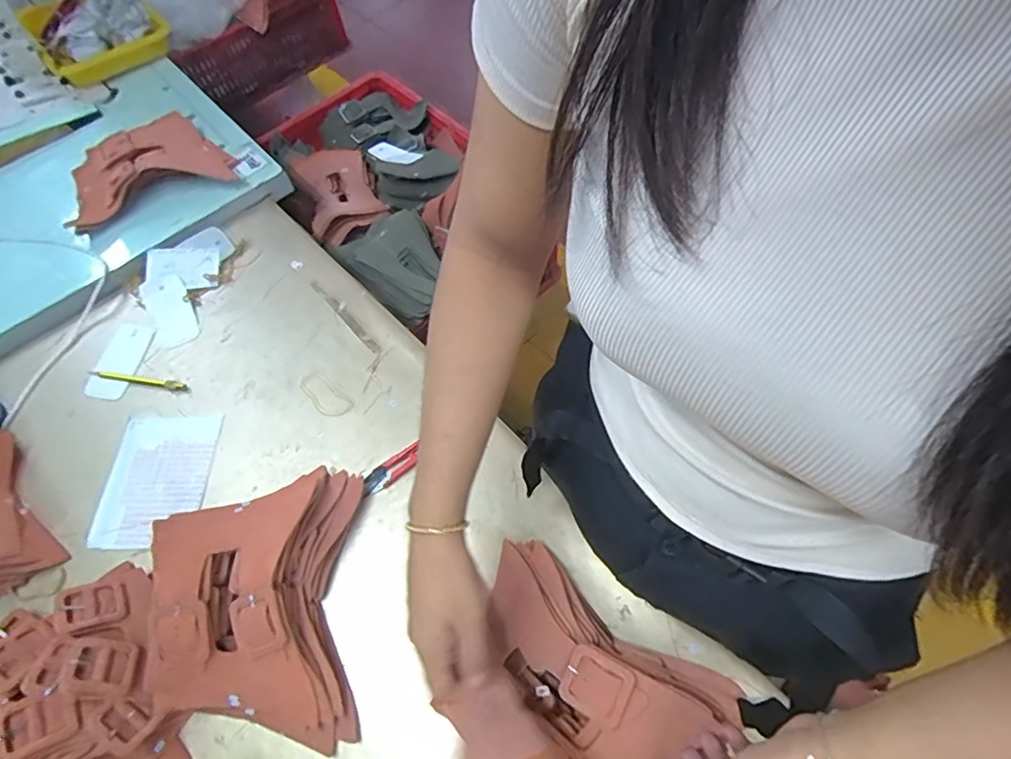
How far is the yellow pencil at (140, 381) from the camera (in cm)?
66.8
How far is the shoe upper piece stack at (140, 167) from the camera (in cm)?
79.7
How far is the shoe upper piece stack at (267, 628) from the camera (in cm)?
51.9
